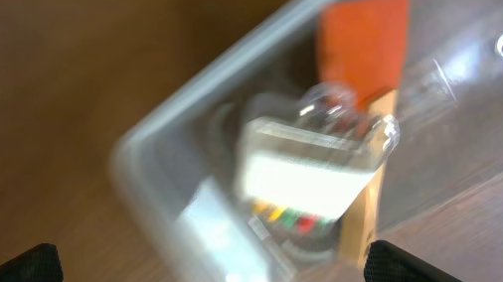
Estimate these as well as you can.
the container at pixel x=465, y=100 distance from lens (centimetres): 21.1
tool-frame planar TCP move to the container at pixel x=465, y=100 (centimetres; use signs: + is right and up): [16.6, 0.6]
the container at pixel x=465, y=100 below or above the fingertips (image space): above
